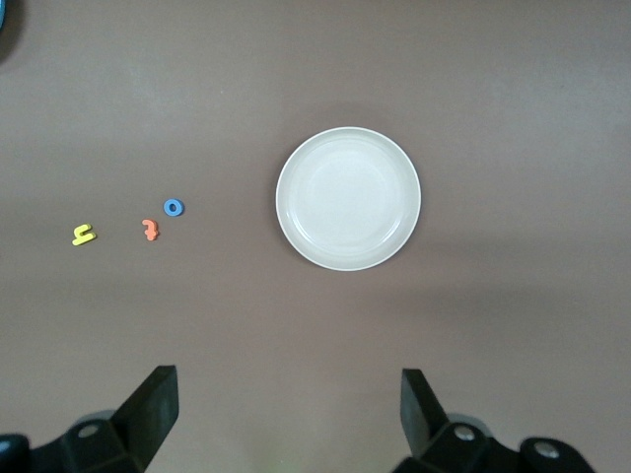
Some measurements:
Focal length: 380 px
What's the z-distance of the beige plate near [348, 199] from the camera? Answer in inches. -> Estimated at 21.5 inches.
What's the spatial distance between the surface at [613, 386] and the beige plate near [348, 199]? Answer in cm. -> approx 52.4 centimeters
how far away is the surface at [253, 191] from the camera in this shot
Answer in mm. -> Maybe 549 millimeters.
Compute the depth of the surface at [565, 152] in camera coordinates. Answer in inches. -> Estimated at 20.9 inches.
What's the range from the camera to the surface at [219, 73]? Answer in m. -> Around 0.515 meters.
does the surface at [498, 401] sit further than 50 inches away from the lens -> nope
